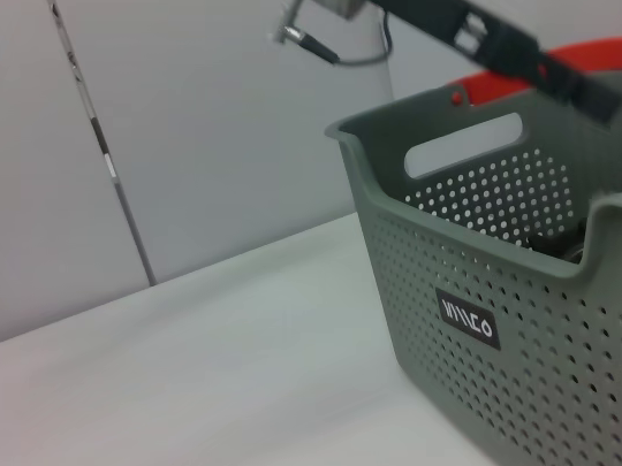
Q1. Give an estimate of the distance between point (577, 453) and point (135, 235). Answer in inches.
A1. I get 25.3 in.

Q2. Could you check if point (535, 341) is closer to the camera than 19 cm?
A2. no

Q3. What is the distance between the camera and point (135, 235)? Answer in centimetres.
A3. That's 86.6 cm.

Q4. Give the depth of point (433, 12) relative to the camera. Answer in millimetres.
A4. Close to 388 mm.

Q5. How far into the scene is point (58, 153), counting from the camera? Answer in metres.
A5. The depth is 0.810 m.

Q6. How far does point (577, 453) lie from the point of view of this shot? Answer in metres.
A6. I'd say 0.331 m.

